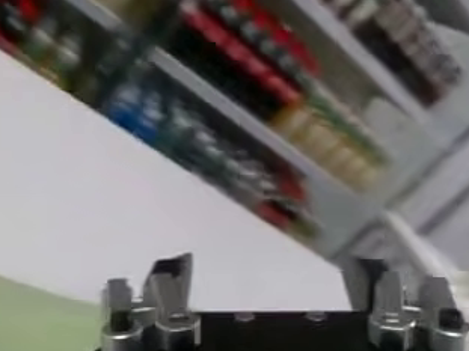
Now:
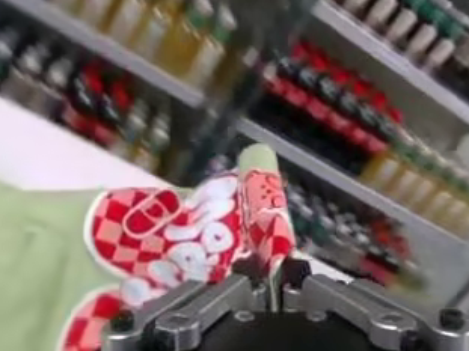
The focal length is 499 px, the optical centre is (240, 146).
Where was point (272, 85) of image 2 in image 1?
[191, 18]
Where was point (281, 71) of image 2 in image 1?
[202, 5]
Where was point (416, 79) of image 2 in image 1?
[336, 32]
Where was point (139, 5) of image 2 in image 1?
out of view
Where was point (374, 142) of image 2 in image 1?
[288, 91]
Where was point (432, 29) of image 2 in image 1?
out of view
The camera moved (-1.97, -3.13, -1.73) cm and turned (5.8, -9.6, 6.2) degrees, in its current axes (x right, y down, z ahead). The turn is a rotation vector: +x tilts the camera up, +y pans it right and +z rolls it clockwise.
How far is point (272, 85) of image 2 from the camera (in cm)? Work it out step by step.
Match in image 1: (191, 18)
Lens distortion: small
Corrected for the turn = (191, 18) rotated by (-5.8, 9.6, -6.2) degrees = (264, 72)
Parallax in y = 72 - 85 = -13 px
Pixels from centre = 72 - 146 = -74 px
Depth = (focal length * move down - pixels from centre * move ahead) / parallax = (499 * (-3.13) - (-74) * (-1.73)) / (-13) = (-1561.87 - 128.02) / (-13) = -1689.89 / (-13) = 130.0 cm
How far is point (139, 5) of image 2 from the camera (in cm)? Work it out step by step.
Match in image 1: out of view, so can't triangulate
Depth: about 119.4 cm
